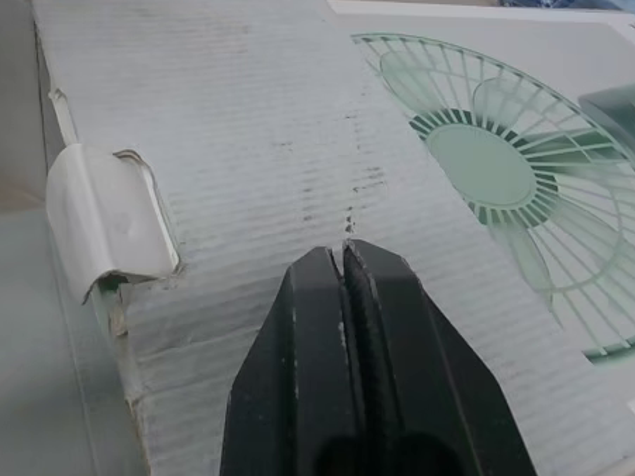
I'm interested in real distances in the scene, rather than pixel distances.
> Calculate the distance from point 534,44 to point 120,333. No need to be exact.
approx 164 millimeters
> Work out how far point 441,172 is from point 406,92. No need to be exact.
They're about 35 millimeters apart.
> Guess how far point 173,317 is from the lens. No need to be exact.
Approximately 95 millimeters.
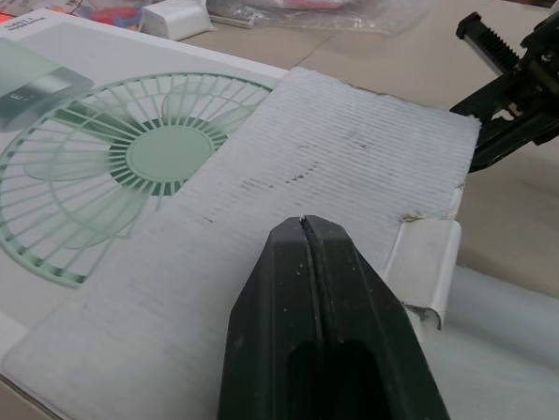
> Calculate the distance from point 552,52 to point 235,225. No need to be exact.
approx 159 millimeters
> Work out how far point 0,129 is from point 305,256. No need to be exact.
They're about 128 millimeters apart.
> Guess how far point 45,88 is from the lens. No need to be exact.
Approximately 153 millimeters.
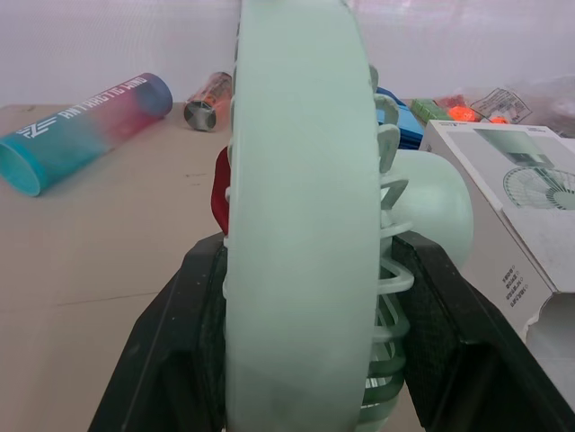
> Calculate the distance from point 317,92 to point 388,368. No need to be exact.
approx 54 millimeters
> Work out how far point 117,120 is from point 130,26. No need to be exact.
They're about 242 millimeters apart.
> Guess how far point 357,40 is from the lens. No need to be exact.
Approximately 67 millimeters.
